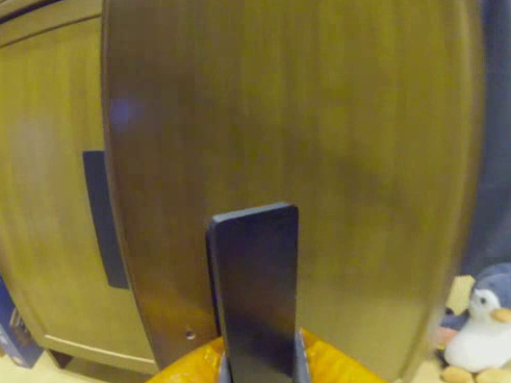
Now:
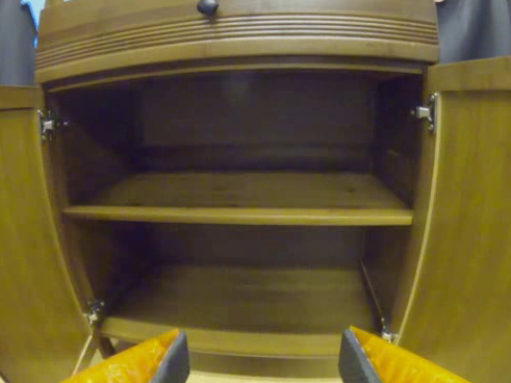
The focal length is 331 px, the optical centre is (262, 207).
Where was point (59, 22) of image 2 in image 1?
out of view
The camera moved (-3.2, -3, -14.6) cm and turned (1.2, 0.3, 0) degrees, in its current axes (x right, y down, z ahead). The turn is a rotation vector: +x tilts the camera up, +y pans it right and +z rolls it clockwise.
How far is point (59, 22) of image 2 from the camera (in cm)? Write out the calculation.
In image 1: out of view, so can't triangulate
Estimated depth ≈ 34.6 cm
